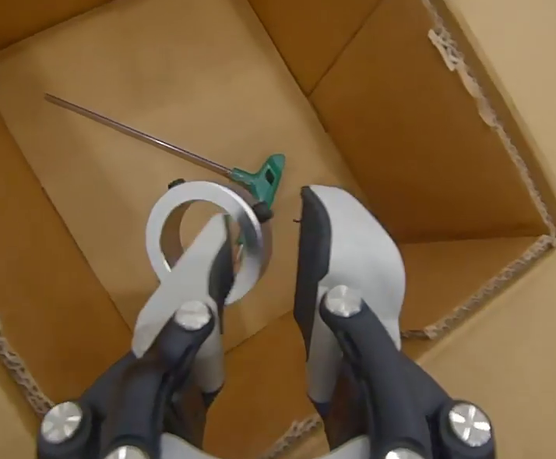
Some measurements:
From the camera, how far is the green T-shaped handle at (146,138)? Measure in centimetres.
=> 28.1cm
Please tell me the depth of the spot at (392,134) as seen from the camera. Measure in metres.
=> 0.244m
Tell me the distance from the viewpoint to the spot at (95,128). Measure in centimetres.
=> 27.6cm
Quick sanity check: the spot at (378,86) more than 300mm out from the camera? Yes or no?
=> No
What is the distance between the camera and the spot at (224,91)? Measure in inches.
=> 11.7in
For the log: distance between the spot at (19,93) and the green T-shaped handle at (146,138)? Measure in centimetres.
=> 9.5cm
